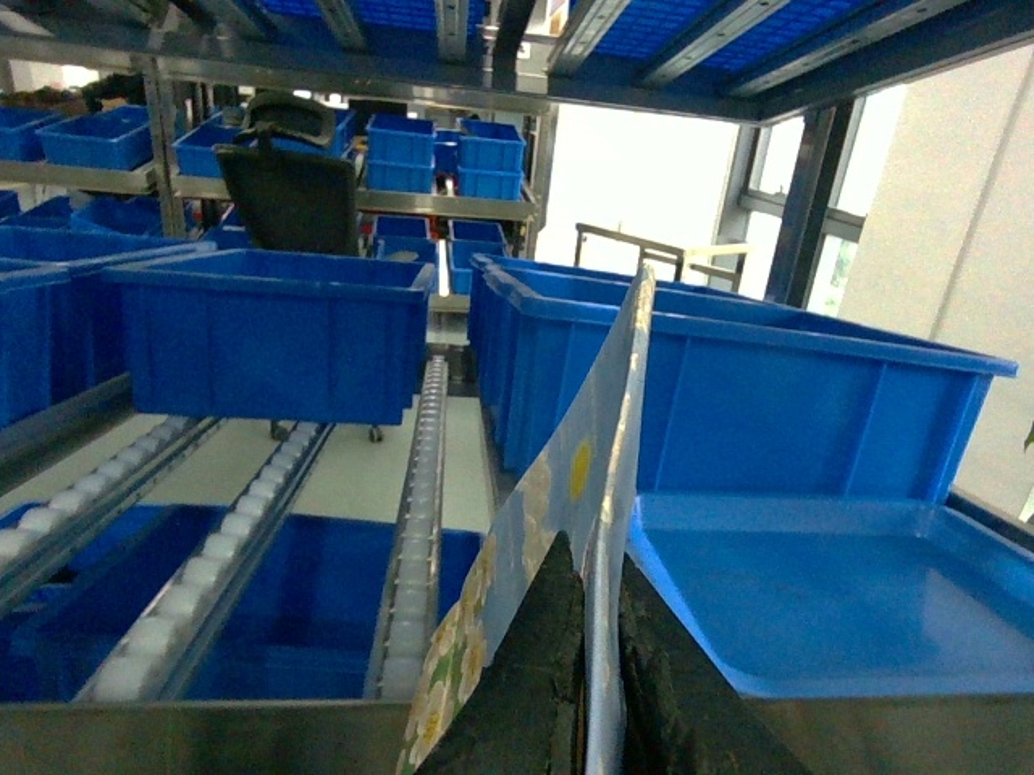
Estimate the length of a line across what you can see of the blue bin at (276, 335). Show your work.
True size ≈ 31.3 cm
Opposite edges: (127, 328), (424, 342)
Size in the image = √((424 − 127)² + (342 − 328)²) = 297 px
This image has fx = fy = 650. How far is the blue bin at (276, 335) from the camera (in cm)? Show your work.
Distance = focal length × true size / size in the image = 650 × 31.3 / 297 = 68.5 cm
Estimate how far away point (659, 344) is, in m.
0.491
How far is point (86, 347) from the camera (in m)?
0.739
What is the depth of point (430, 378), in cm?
96.3
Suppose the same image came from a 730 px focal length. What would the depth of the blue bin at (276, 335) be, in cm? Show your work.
Distance = focal length × true size / size in the image = 730 × 31.3 / 297 = 76.9 cm
